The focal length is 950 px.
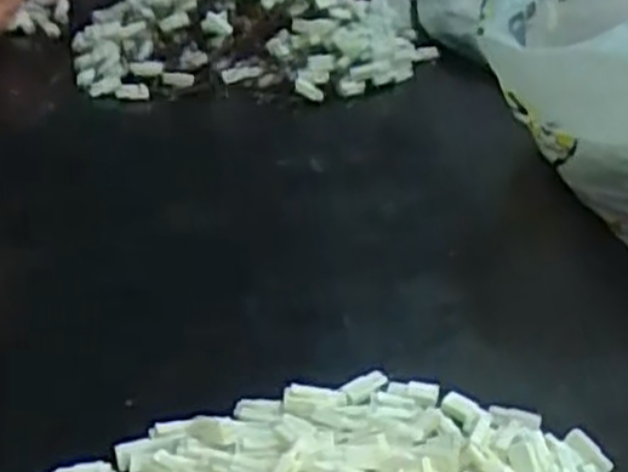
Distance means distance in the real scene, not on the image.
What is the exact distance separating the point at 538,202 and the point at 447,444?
326 mm

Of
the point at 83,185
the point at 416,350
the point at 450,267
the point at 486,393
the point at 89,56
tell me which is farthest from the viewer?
the point at 89,56

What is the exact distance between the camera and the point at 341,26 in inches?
37.35

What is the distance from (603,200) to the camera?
658 mm

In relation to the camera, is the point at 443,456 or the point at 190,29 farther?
the point at 190,29

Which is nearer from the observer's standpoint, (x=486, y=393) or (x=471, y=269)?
(x=486, y=393)

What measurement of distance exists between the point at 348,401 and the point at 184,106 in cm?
46.9

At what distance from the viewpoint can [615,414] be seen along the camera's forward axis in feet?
1.569

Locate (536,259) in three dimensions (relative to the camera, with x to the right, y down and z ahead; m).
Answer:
(0.151, 0.016, 0.635)

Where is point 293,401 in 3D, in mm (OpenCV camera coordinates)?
(-9, 78, 459)

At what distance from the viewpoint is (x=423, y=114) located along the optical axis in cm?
85.9

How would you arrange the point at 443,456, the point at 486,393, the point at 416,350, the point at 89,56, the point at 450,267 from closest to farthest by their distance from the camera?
the point at 443,456 → the point at 486,393 → the point at 416,350 → the point at 450,267 → the point at 89,56

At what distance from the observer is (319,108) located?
84.4cm

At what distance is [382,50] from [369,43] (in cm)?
1.7

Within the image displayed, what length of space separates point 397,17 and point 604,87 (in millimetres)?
528

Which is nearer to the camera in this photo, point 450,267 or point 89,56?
point 450,267

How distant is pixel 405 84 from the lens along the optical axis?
35.12 inches

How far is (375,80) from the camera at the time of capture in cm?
87.7

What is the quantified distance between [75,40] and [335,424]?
63.2cm

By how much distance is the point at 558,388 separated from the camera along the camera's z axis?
1.612ft

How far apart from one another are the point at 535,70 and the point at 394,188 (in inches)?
6.44

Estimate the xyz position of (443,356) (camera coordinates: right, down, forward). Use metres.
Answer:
(0.072, 0.067, 0.528)

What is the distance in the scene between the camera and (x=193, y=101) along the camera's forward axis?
87.5 centimetres
